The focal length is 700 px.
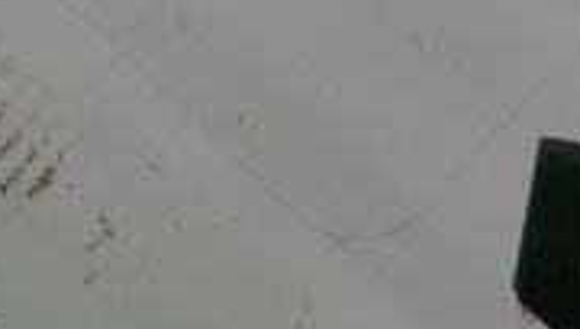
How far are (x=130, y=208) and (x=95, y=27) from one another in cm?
9.0

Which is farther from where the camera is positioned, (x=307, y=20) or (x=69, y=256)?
(x=307, y=20)

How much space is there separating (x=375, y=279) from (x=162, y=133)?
0.378 feet

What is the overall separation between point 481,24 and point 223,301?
0.173 metres

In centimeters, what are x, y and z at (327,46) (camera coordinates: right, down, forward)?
(1.6, -5.5, 33.6)

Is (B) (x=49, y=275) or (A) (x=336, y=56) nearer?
(B) (x=49, y=275)

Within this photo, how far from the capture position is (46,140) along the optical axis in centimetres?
32.0

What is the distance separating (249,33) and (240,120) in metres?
0.042

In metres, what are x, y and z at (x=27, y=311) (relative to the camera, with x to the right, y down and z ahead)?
(-0.121, 0.069, 0.311)

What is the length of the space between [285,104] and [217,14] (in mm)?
54

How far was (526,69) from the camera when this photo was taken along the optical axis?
34.2 centimetres

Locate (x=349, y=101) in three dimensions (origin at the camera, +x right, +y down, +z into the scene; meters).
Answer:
(0.026, -0.029, 0.334)

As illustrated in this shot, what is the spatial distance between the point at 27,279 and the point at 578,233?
27.3cm

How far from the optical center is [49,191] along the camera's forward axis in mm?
318

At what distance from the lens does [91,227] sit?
12.51 inches

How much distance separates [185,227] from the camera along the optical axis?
32.1 cm

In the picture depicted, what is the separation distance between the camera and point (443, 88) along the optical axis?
338 millimetres

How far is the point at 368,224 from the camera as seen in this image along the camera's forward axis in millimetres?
328

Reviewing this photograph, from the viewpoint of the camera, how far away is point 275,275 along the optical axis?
322 millimetres

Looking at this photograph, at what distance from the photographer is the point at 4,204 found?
31.6cm

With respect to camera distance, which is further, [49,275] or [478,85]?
[478,85]
